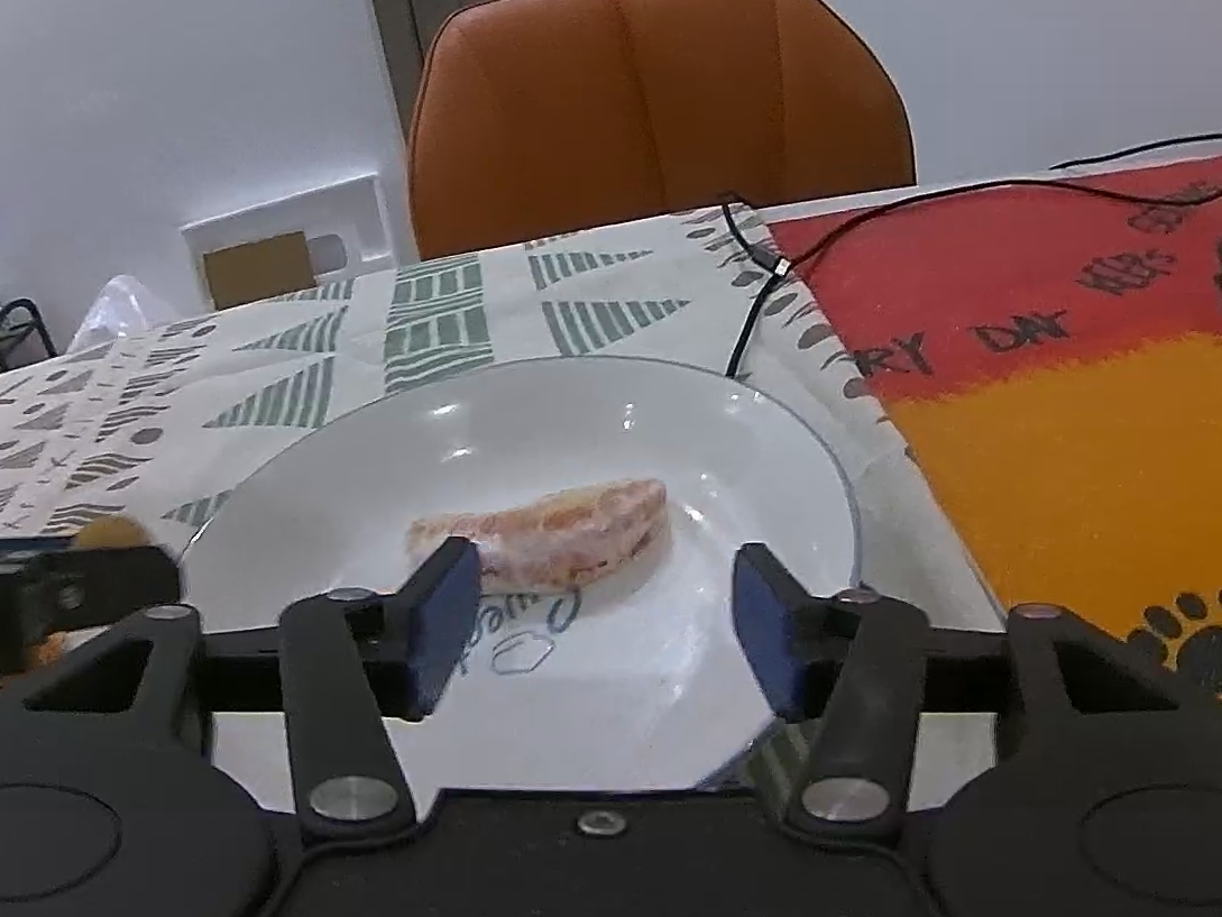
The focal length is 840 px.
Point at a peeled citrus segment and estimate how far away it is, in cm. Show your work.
Location: (551, 540)
Edge pixels: (533, 500), (551, 592)
Size in the image = sqrt((551 - 533)^2 + (592 - 500)^2) = 94 px
Real size: about 3.0 cm
Distance = focal length * real size / size in the image = 840 * 3.0 / 94 = 26.8 cm
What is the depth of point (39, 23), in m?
1.42
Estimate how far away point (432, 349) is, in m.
0.42
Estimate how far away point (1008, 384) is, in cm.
32.4
